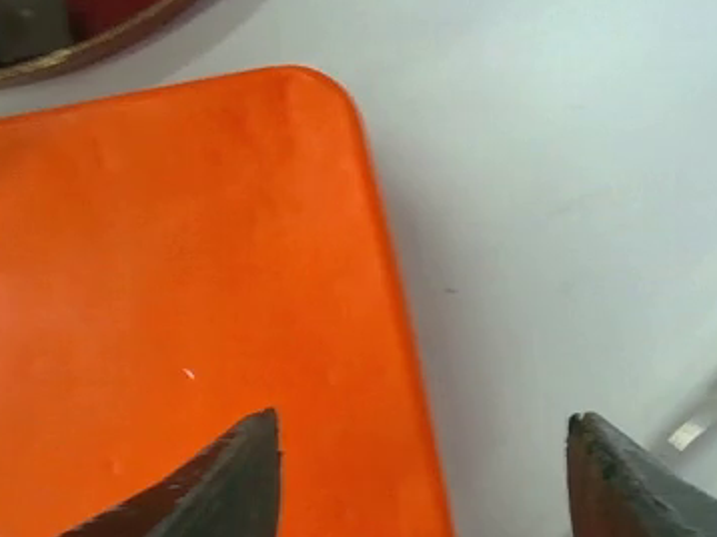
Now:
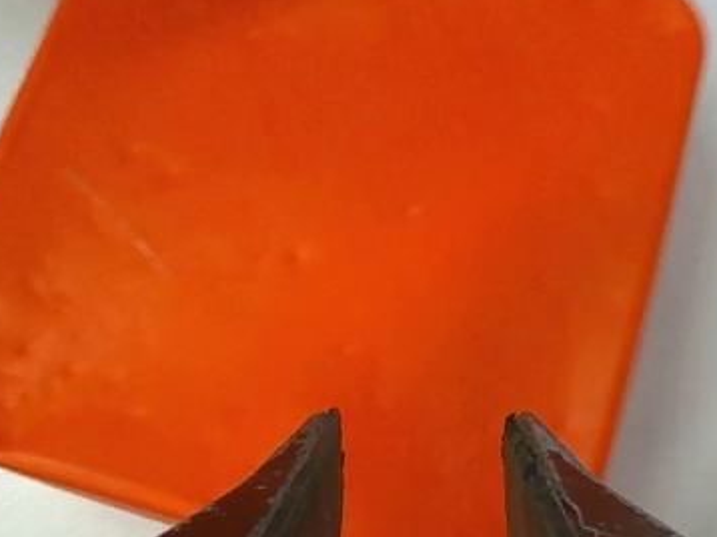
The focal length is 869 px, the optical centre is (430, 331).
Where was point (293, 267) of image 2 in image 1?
[82, 409]
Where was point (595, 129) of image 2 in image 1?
[360, 280]
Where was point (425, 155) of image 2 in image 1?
[206, 303]
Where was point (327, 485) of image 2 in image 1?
on the gripper
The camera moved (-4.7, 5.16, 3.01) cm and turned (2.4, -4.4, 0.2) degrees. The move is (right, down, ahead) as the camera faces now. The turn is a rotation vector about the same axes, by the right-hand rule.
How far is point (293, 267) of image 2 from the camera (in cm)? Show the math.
Same point in image 1: (82, 409)
Lens distortion: small
Corrected for the turn = (82, 409) rotated by (-2.4, 4.4, -0.2) degrees = (156, 444)
Disparity in y = 444 − 267 = 177 px
Pixels from centre = 444 − 331 = 113 px
Depth = (focal length × move down − pixels from centre × move ahead) ÷ disparity = (869 × 5.16 − 113 × 3.01) ÷ 177 = (4484.04 − 340.13) ÷ 177 = 4143.91 ÷ 177 = 23.4 cm
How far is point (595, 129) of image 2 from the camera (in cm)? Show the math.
Same point in image 1: (360, 280)
Lens distortion: small
Corrected for the turn = (360, 280) rotated by (-2.4, 4.4, -0.2) degrees = (427, 317)
Disparity in y = 317 − 129 = 188 px
Pixels from centre = 317 − 331 = -14 px
Depth = (focal length × move down − pixels from centre × move ahead) ÷ disparity = (869 × 5.16 − (-14) × 3.01) ÷ 188 = (4484.04 − (-42.14)) ÷ 188 = 4526.18 ÷ 188 = 24.1 cm
